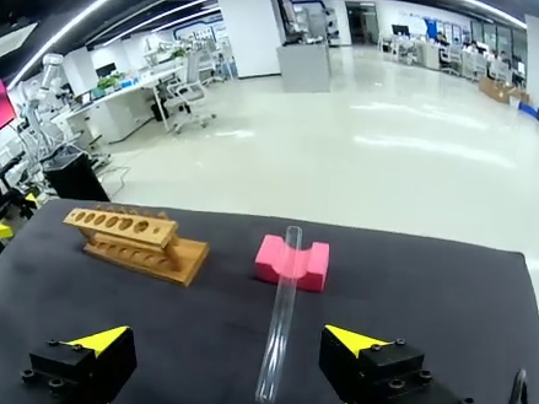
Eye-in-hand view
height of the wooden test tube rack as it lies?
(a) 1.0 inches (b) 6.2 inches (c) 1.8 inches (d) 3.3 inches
d
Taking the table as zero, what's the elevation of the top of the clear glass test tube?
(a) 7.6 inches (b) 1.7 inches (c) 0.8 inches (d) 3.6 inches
c
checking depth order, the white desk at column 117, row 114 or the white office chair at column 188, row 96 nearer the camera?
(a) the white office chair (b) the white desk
a
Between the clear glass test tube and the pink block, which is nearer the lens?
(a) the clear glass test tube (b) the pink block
a
